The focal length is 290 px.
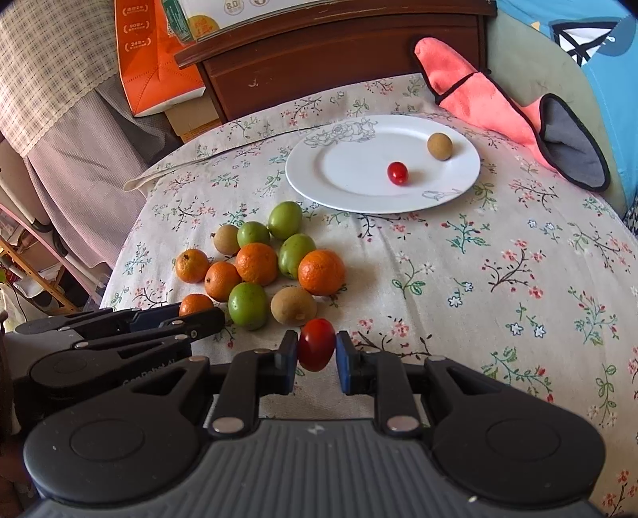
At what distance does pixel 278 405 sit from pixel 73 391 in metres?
0.122

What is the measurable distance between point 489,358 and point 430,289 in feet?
0.206

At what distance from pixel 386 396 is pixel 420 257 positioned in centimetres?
15.9

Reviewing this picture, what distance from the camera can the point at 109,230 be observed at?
54.7 centimetres

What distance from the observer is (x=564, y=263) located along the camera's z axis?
173 millimetres

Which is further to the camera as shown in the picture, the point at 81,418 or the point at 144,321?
the point at 144,321

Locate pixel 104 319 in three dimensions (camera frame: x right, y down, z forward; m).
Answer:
(-0.148, 0.037, 0.169)

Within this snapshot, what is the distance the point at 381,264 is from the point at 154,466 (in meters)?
0.194

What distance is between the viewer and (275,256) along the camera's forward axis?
0.222 metres

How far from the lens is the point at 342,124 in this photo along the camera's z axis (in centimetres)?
34.9

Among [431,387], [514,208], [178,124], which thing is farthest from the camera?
[178,124]

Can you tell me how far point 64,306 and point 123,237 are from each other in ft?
1.239

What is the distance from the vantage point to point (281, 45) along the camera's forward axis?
33.1 centimetres

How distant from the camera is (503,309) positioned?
0.555ft

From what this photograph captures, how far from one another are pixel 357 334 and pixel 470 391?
0.116 m

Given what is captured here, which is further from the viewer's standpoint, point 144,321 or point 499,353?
point 144,321

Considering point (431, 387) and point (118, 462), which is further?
point (431, 387)

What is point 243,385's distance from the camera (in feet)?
0.240

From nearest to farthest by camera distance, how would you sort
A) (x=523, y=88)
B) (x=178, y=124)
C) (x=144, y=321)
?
1. (x=144, y=321)
2. (x=523, y=88)
3. (x=178, y=124)

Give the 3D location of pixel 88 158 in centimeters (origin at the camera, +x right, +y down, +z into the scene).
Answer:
(-45.9, -22.2, 44.1)

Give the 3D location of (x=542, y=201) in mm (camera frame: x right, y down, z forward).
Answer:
(219, -64, 218)

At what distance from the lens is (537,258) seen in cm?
18.3

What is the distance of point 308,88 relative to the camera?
38.9cm
